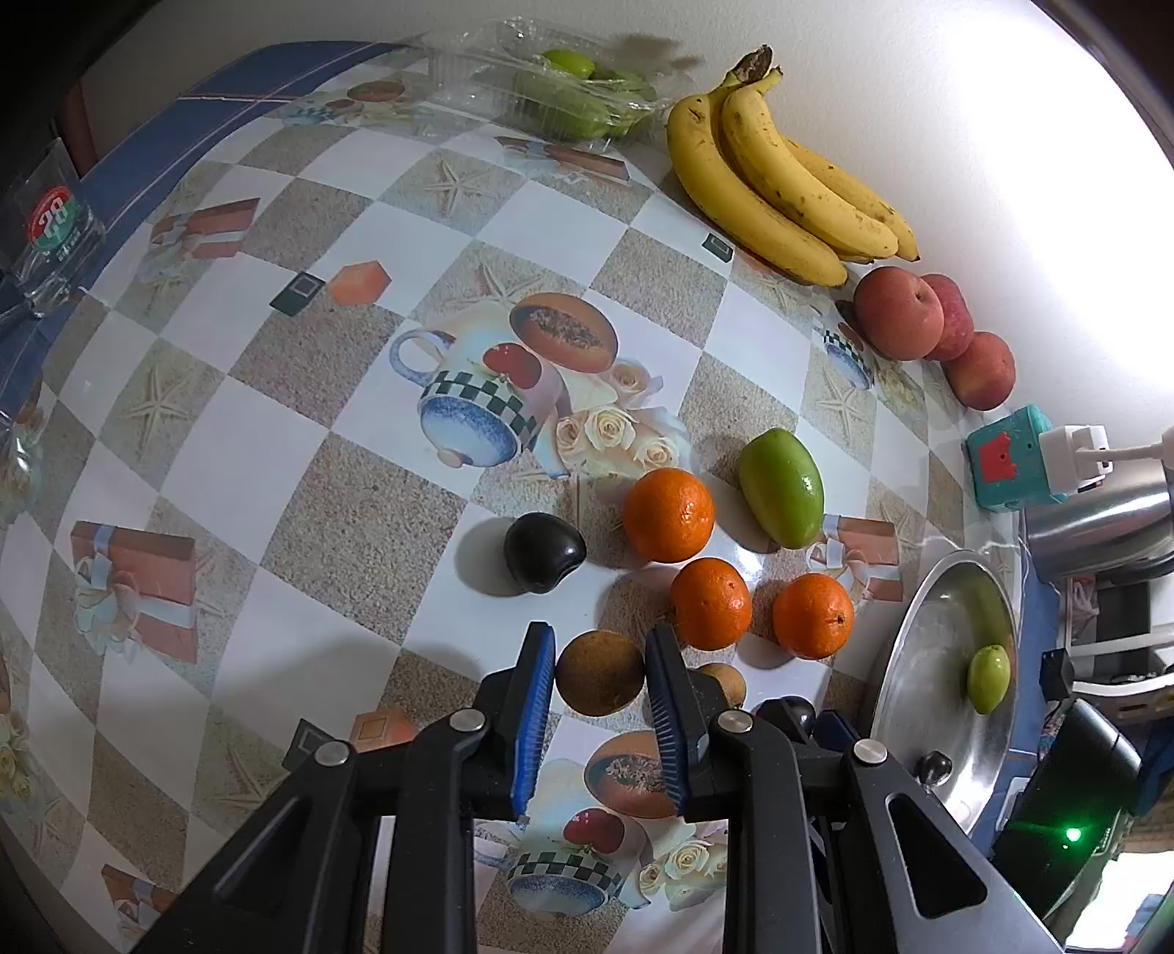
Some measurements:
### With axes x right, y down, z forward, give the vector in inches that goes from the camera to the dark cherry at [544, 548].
(-0.7, 0.4, 6.0)

